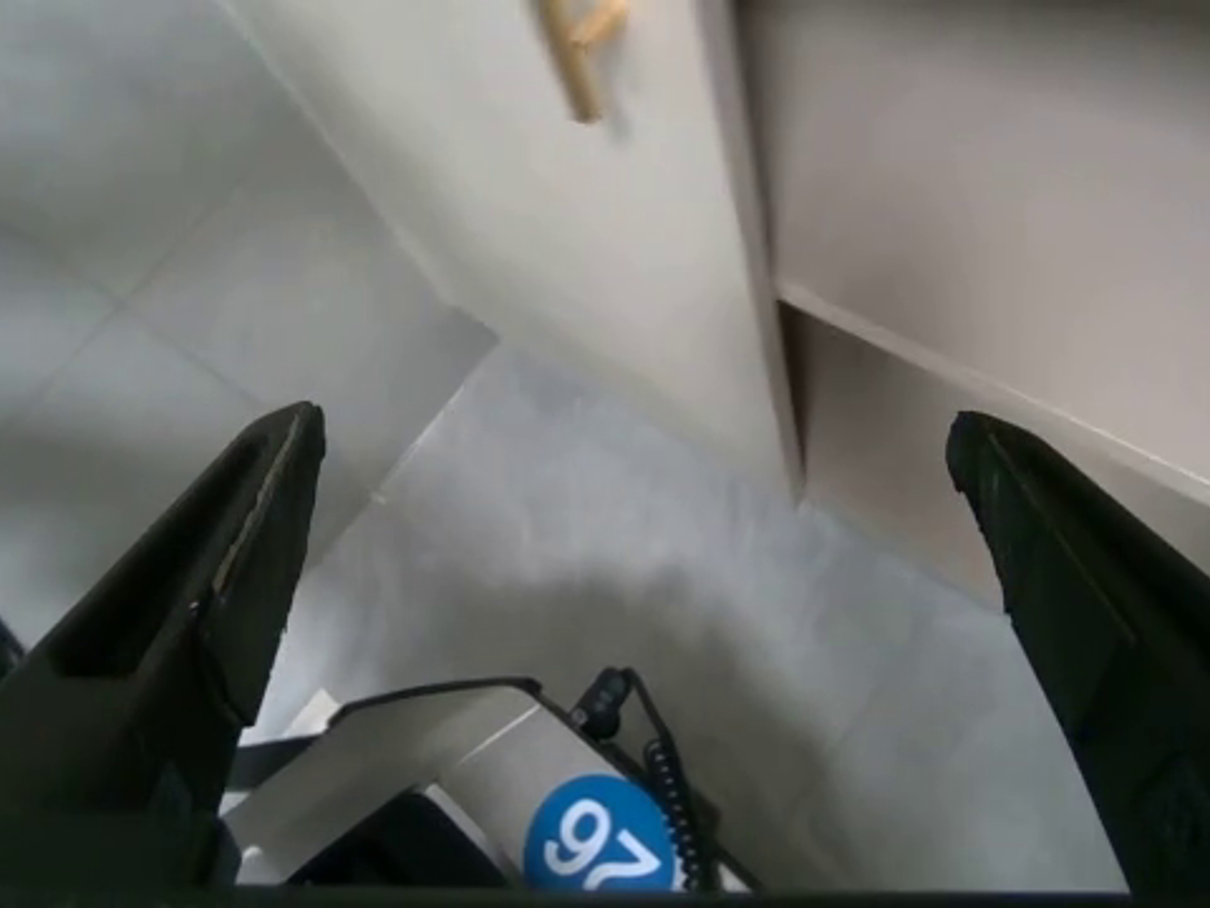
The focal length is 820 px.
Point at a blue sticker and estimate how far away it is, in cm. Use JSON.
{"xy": [598, 848], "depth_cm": 51.1}
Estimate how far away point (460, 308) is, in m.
0.898
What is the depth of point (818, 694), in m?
0.727
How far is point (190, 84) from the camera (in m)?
0.594
